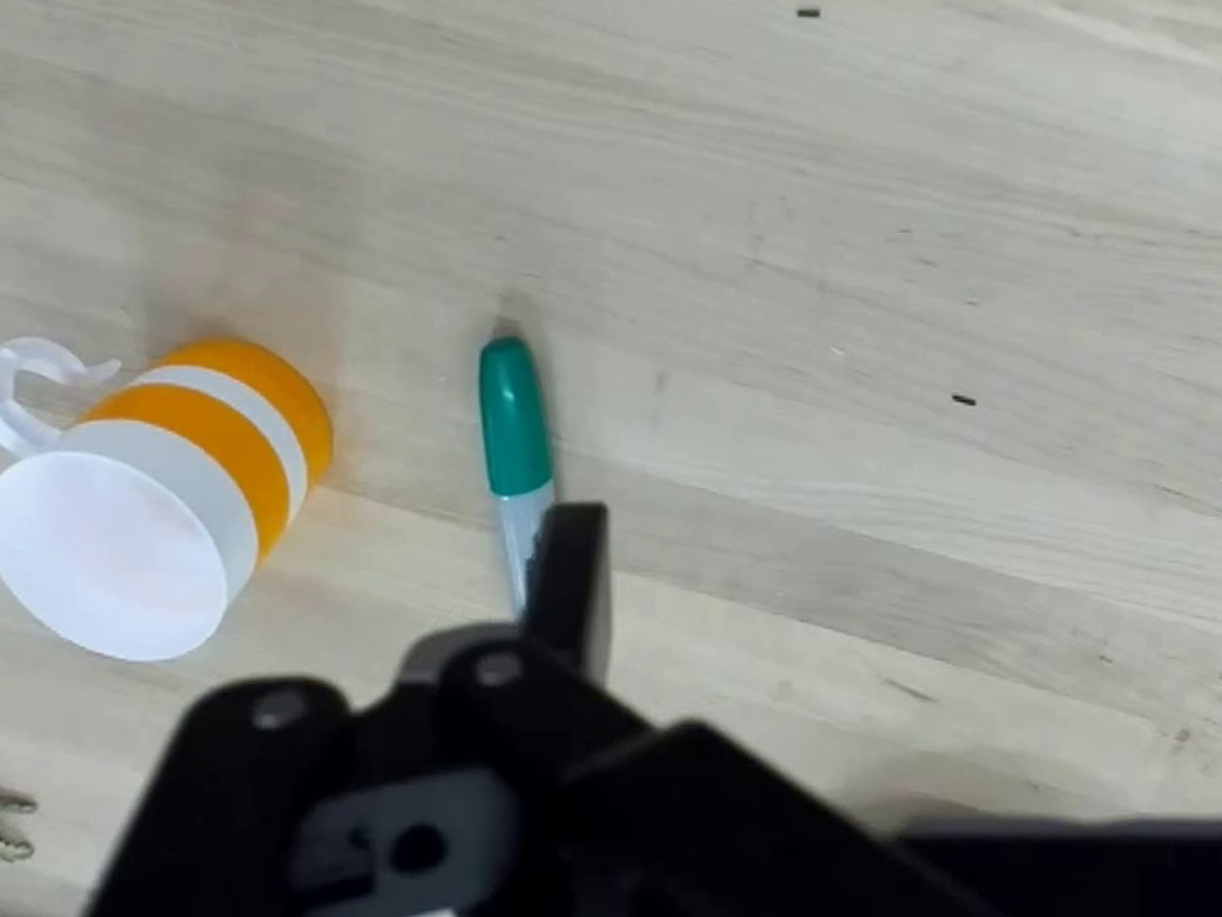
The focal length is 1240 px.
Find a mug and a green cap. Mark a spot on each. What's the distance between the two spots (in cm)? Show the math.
Mug: at (147, 499), depth ≈ 34.4 cm
Green cap: at (515, 434), depth ≈ 39.3 cm
Offset in the image plane ≈ 9.6 cm
Depth offset = 39.3 - 34.4 = 4.9 cm
Straight-line distance = sqrt(offset in the image plane^2 + depth offset^2) = sqrt(9.6^2 + 4.9^2) = 10.8 cm
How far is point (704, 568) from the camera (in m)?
0.431
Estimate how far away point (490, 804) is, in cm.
11.2
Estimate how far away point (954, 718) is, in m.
0.449
